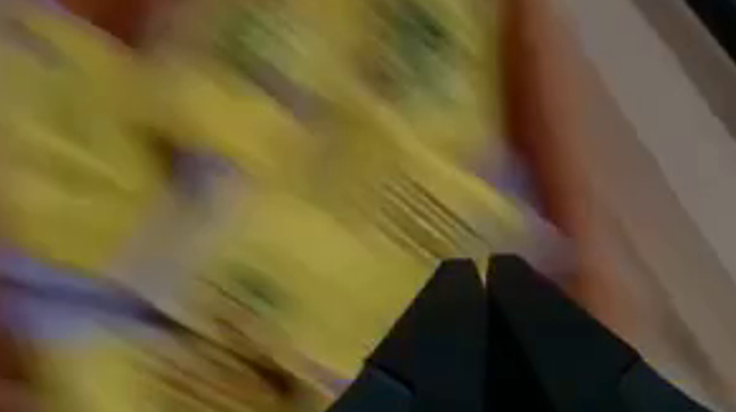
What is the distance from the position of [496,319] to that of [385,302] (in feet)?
0.36

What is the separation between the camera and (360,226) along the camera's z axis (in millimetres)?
199

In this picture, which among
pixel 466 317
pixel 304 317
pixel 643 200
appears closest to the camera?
pixel 466 317

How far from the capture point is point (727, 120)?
259 mm

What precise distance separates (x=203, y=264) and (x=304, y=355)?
32 mm

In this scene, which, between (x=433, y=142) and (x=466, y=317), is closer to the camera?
(x=466, y=317)

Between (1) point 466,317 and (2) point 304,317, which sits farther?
(2) point 304,317

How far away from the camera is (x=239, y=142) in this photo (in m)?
0.20

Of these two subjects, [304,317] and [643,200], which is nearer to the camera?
[304,317]

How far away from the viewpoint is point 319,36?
0.694ft

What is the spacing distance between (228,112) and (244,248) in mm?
35

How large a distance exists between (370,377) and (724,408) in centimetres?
18.7

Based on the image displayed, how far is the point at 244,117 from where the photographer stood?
0.671 feet

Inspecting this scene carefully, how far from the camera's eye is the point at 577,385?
0.07 meters

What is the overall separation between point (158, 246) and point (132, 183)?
1.7 cm

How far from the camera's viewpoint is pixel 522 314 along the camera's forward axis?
8.6cm

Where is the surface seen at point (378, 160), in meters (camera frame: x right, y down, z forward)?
(0.003, -0.012, 0.204)

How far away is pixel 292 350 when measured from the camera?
0.629 ft

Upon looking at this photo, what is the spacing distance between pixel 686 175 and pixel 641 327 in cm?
5.1

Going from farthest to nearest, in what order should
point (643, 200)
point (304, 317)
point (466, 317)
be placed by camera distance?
point (643, 200) → point (304, 317) → point (466, 317)

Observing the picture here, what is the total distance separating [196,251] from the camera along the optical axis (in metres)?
0.20

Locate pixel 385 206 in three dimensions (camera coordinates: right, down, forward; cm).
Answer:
(0.4, 0.0, 20.1)

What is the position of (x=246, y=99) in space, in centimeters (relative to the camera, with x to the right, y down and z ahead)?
(-3.0, -2.7, 20.6)
